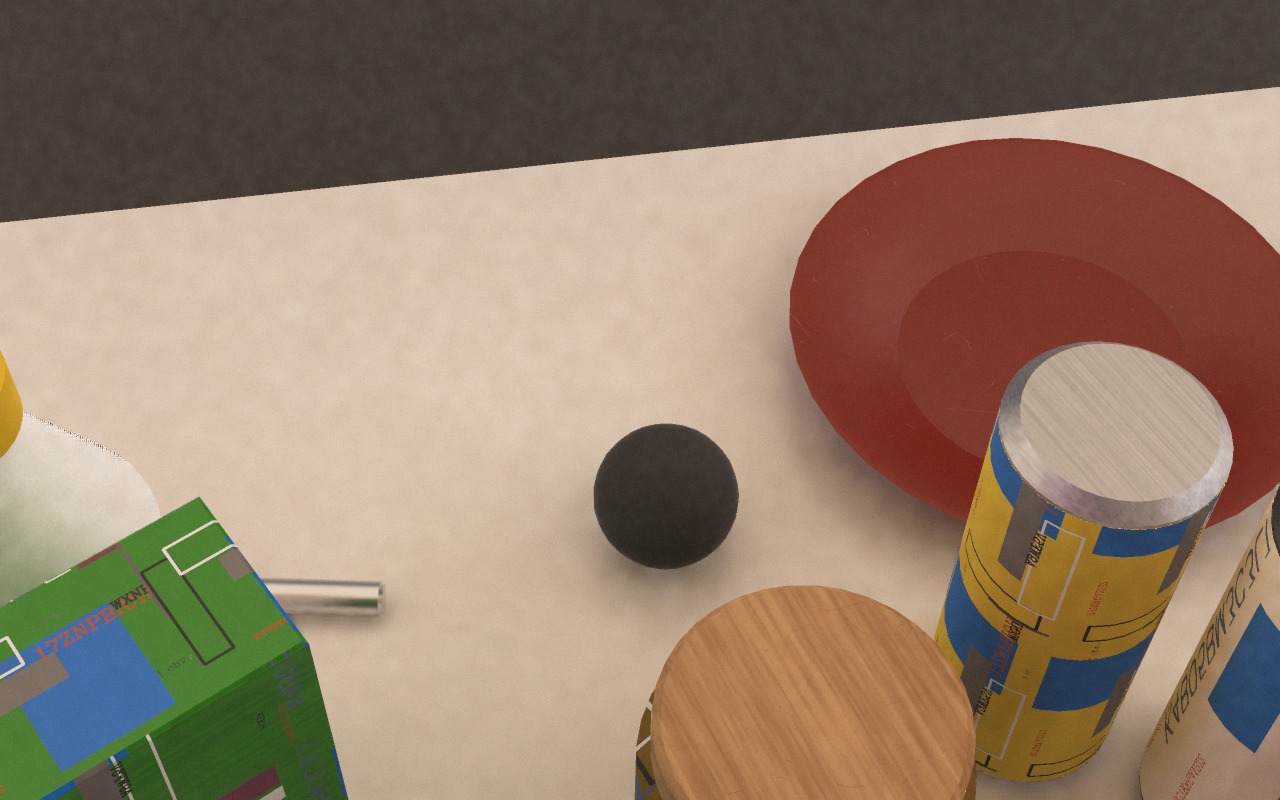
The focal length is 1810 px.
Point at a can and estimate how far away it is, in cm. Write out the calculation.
Location: (1077, 547)
Edge pixels: (969, 516), (1165, 608)
Size in the image = √((1165 - 969)² + (608 - 516)²) = 217 px
True size ≈ 5.1 cm
Depth = focal length · true size / size in the image = 1810 · 5.1 / 217 = 42.5 cm
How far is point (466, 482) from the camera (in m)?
0.561
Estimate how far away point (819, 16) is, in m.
1.079
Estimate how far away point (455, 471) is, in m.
0.563
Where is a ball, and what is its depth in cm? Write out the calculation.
Location: (666, 496)
Edge pixels: (614, 445), (717, 547)
Size in the image = √((717 - 614)² + (547 - 445)²) = 145 px
True size ≈ 4.2 cm
Depth = focal length · true size / size in the image = 1810 · 4.2 / 145 = 52.4 cm
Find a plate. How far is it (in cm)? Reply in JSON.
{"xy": [1018, 286], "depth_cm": 60.9}
